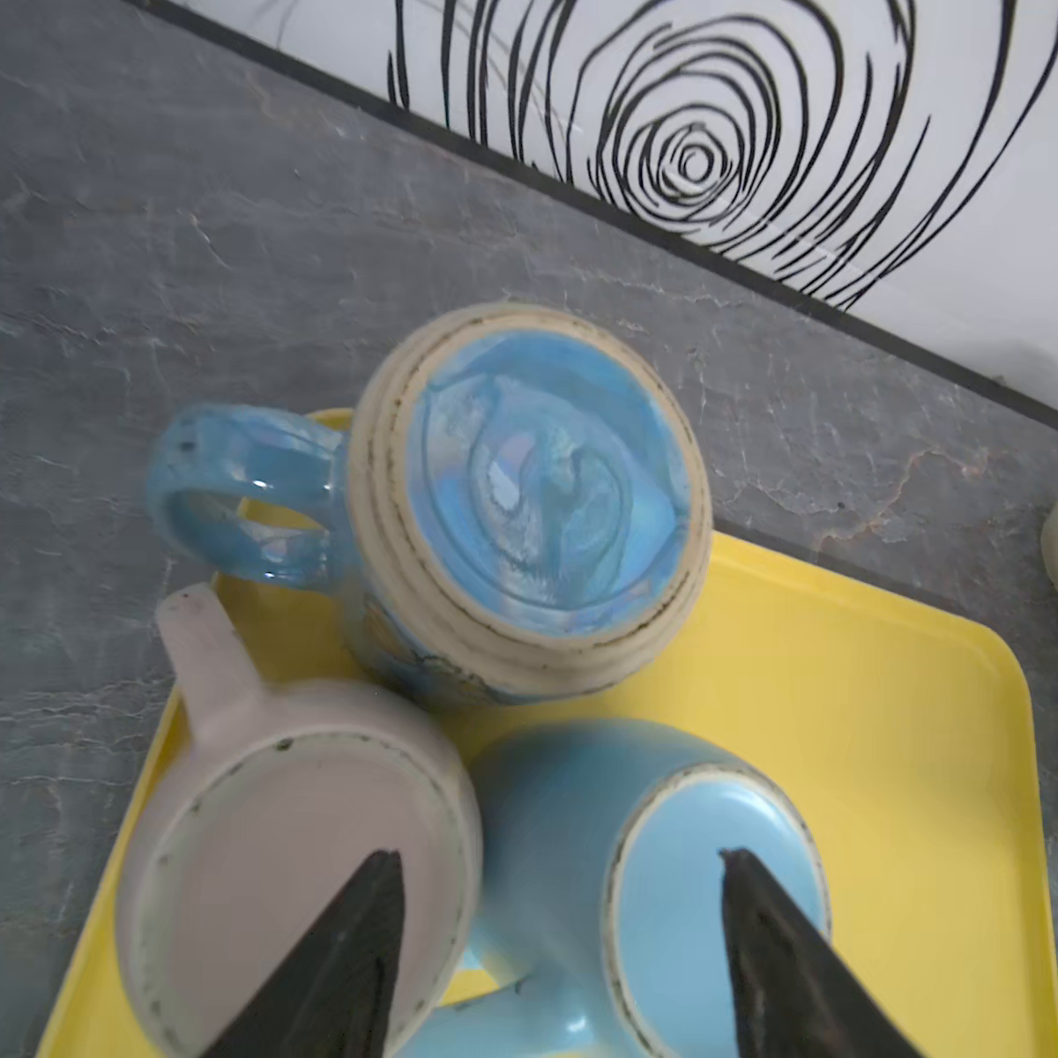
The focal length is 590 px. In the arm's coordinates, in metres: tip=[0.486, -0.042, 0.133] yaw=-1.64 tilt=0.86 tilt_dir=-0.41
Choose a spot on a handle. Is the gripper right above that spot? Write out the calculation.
Handle: at (231, 453)
Where the gripper would land: (427, 817)
Gap right in the image ~ -0.060 m
Gap up in the image ~ 0.073 m
Image right, in the arm's axes = (cos(yaw), sin(yaw)) = (cos(-1.64), sin(-1.64)) = (-0.069, -0.998)
Image up, in the arm's axes = (-sin(yaw), cos(yaw)) = (0.998, -0.069)
Move = gap right * image right + gap up * image up = -0.060 * (-0.069, -0.998) + 0.073 * (0.998, -0.069) = (0.077, 0.055) m
Goal = tip + move = (0.486, -0.042) + (0.077, 0.055) = (0.563, 0.013) m
Distance to move = sqrt(0.077**2 + 0.055**2) = 0.095 m
Lined up (within 0.02 m)? 0.095 >= 0.02, so no
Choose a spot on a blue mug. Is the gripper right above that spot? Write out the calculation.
Blue mug: at (619, 806)
Where the gripper would land: (427, 817)
Gap right in the image ~ 0.024 m
Gap up in the image ~ 0.009 m
Image right, in the arm's axes = (cos(yaw), sin(yaw)) = (cos(-1.64), sin(-1.64)) = (-0.069, -0.998)
Image up, in the arm's axes = (-sin(yaw), cos(yaw)) = (0.998, -0.069)
Move = gap right * image right + gap up * image up = 0.024 * (-0.069, -0.998) + 0.009 * (0.998, -0.069) = (0.007, -0.025) m
Goal = tip + move = (0.486, -0.042) + (0.007, -0.025) = (0.493, -0.067) m
Distance to move = sqrt(0.007**2 + (-0.025)**2) = 0.026 m
Lined up (within 0.02 m)? 0.026 >= 0.02, so no
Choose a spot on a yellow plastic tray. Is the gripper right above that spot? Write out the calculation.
Yellow plastic tray: at (866, 696)
Where the gripper would land: (427, 817)
Gap right in the image ~ 0.206 m
Gap up in the image ~ 0.043 m
Image right, in the arm's axes = (cos(yaw), sin(yaw)) = (cos(-1.64), sin(-1.64)) = (-0.069, -0.998)
Image up, in the arm's axes = (-sin(yaw), cos(yaw)) = (0.998, -0.069)
Move = gap right * image right + gap up * image up = 0.206 * (-0.069, -0.998) + 0.043 * (0.998, -0.069) = (0.029, -0.209) m
Goal = tip + move = (0.486, -0.042) + (0.029, -0.209) = (0.515, -0.251) m
Distance to move = sqrt(0.029**2 + (-0.209)**2) = 0.211 m
Lined up (within 0.02 m)? 0.211 >= 0.02, so no
